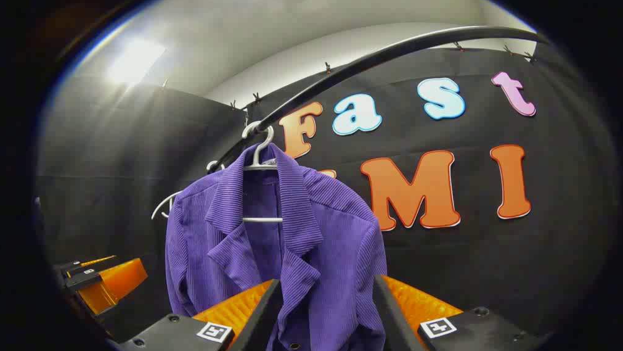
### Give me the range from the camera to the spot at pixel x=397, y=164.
727 mm

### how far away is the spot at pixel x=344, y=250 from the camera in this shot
277 mm

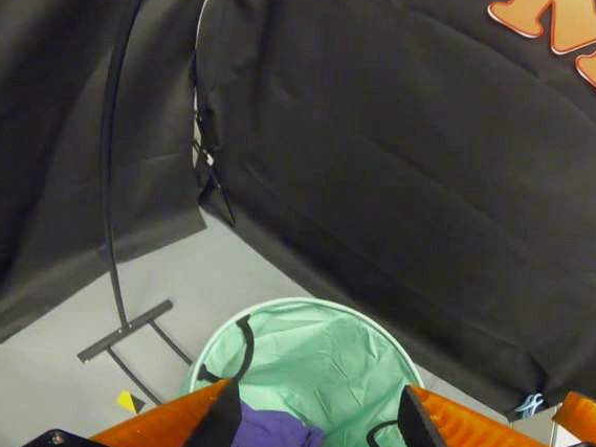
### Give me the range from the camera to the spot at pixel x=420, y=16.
551 mm

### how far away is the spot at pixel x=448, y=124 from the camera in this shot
669 mm

